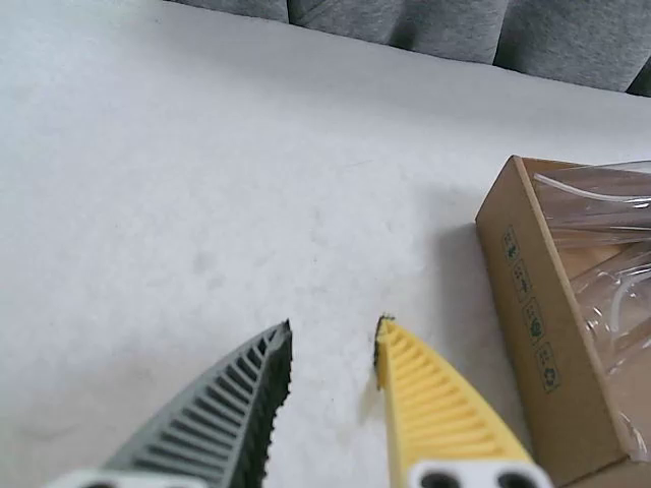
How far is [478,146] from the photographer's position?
387 mm

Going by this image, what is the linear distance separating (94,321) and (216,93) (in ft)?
0.701

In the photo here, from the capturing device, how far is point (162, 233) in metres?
0.279

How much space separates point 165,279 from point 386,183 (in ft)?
0.553

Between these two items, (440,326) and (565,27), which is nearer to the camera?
(440,326)

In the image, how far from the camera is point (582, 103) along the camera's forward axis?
0.460m

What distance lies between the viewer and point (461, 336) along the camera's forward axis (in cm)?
27.0

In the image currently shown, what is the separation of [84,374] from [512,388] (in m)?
0.223

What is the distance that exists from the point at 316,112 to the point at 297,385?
0.233m

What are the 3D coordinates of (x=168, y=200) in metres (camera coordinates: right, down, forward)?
(-0.097, -0.027, 0.296)

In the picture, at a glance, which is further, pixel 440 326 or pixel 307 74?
pixel 307 74

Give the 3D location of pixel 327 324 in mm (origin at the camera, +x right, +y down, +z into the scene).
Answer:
(5, 46, 257)

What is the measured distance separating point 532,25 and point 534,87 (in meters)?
0.061

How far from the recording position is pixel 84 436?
0.669 ft

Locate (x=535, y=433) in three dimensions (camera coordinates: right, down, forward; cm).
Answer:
(10.7, 9.4, 22.7)

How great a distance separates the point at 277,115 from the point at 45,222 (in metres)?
0.186

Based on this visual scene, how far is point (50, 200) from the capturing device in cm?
27.8

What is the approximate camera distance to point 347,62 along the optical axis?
1.429 ft

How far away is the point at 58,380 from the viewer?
215mm

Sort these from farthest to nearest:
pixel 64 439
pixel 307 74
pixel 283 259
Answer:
pixel 307 74 > pixel 283 259 > pixel 64 439

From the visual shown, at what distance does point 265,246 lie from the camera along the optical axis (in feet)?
0.938

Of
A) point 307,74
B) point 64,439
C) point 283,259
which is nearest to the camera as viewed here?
point 64,439

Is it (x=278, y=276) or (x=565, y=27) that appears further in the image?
(x=565, y=27)
